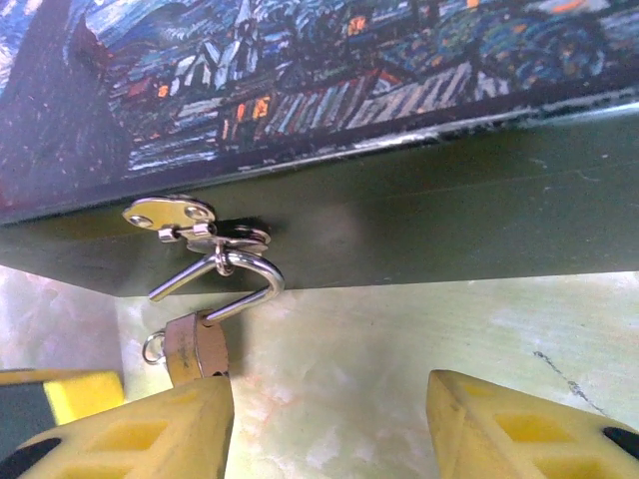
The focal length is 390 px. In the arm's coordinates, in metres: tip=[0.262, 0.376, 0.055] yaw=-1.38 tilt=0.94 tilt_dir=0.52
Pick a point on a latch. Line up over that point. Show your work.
Latch: at (170, 213)
Going straight down, the gripper lands at: (383, 398)
Offset right in the picture ≈ -0.020 m
Offset up in the picture ≈ 0.035 m
Picture right, in the arm's axes = (cos(yaw), sin(yaw)) = (cos(-1.38), sin(-1.38)) = (0.190, -0.982)
Picture up, in the arm's axes = (-sin(yaw), cos(yaw)) = (0.982, 0.190)
Move = offset right × picture right + offset up × picture up = -0.020 × (0.190, -0.982) + 0.035 × (0.982, 0.190) = (0.031, 0.026) m
Target = tip + move = (0.262, 0.376) + (0.031, 0.026) = (0.293, 0.402) m
Length of the move = √(0.031² + 0.026²) = 0.040 m
Lined up before the move (within 0.02 m)? 0.040 ≥ 0.02, so no
